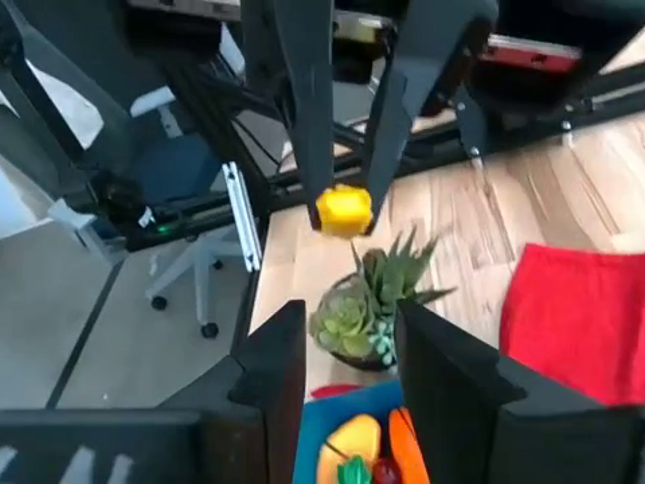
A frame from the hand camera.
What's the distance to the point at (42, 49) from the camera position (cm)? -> 145.8 cm.
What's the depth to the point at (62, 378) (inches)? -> 74.9 in.
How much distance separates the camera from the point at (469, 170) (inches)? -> 22.6 in.
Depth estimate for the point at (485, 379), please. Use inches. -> 2.6 in.
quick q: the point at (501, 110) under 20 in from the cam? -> Yes.
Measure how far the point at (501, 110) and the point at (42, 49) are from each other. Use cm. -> 174.3 cm.
